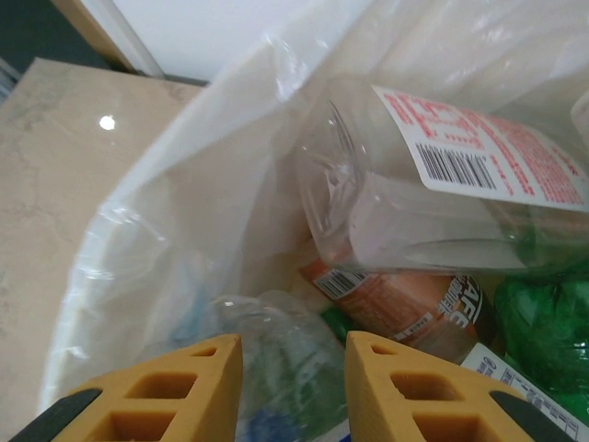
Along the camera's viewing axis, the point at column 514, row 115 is 16 cm out.
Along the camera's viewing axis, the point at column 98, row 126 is 55 cm out.
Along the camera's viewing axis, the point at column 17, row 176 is 54 cm out.
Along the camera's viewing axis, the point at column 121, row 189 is 10 cm out.
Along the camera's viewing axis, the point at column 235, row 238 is 12 cm out.
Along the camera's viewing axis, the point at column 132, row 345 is 9 cm out.
